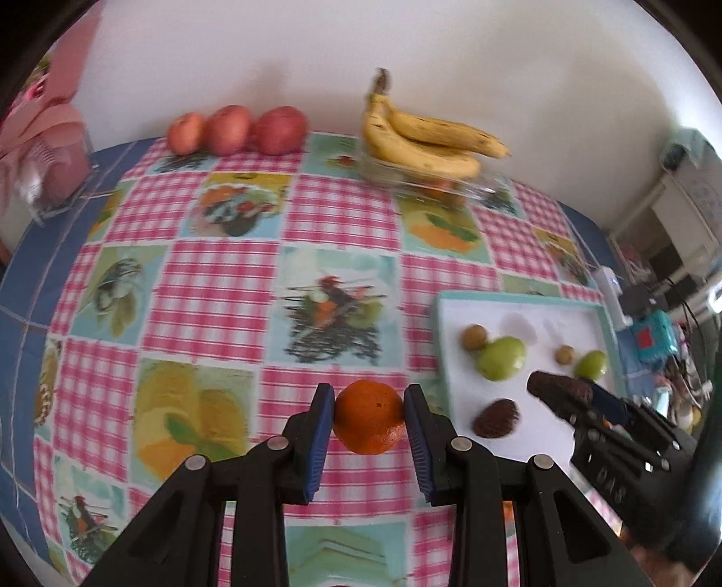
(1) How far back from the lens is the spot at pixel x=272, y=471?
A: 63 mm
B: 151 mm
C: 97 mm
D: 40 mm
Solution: A
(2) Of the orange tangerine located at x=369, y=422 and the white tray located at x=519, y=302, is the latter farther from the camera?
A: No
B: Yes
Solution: B
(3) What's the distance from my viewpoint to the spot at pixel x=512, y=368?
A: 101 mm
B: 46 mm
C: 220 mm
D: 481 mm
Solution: C
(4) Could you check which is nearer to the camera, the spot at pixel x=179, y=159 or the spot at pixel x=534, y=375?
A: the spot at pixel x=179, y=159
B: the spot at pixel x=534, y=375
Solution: B
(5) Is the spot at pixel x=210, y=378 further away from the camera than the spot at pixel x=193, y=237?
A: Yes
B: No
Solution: B
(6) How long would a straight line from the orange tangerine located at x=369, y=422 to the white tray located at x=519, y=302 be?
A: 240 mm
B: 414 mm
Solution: A
